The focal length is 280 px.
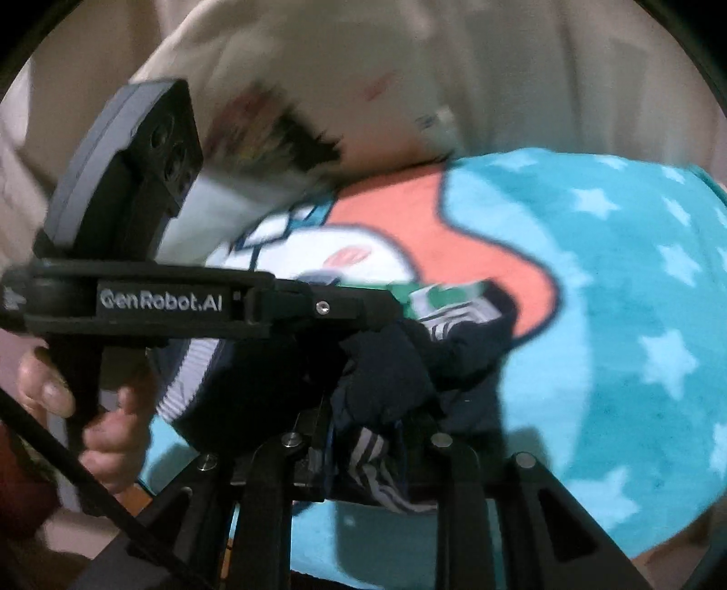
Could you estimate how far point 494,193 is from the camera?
0.770ft

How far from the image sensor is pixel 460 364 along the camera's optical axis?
5.08 inches

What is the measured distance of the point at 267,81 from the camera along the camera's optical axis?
0.552 feet

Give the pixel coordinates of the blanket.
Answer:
[614,318]

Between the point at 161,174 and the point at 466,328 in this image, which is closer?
the point at 161,174

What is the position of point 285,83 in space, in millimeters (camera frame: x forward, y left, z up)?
(173, 62, 196)

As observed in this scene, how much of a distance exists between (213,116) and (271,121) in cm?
6.3

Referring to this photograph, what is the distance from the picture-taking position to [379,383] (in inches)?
4.36

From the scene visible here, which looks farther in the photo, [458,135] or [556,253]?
[458,135]

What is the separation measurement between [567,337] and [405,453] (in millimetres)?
152

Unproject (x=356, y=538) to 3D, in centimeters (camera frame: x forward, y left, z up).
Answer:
(13.2, 0.1, -14.2)

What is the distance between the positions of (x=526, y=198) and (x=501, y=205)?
0.097ft

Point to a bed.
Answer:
(318, 68)

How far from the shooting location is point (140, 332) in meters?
0.047

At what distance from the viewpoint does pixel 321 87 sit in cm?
18.1

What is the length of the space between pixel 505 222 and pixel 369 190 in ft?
0.533

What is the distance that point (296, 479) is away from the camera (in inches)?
2.64

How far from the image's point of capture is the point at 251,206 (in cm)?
33.1

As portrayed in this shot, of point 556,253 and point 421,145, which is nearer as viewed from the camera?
point 556,253

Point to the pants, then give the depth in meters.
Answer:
(400, 363), 0.115 meters
